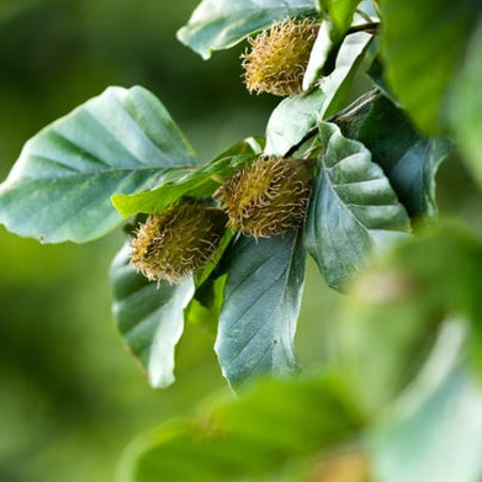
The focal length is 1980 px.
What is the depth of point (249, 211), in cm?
44.3
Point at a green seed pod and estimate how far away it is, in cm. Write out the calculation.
Position in the image: (268, 196)
Opposite edges: (228, 213), (313, 175)
Size in pixels = √((313 − 228)² + (213 − 175)²) = 93 px
Real size ≈ 2.1 cm
Distance = focal length × real size / size in pixels = 1980 × 2.1 / 93 = 44.7 cm
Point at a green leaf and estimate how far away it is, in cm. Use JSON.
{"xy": [227, 453], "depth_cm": 40.4}
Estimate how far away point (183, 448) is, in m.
0.410
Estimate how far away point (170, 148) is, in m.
0.461
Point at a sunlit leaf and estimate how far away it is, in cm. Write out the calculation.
Position in the image: (89, 168)
Opposite edges: (0, 222), (168, 116)
Size in pixels = √((168 − 0)² + (222 − 116)²) = 199 px
Real size ≈ 4.6 cm
Distance = focal length × real size / size in pixels = 1980 × 4.6 / 199 = 45.8 cm
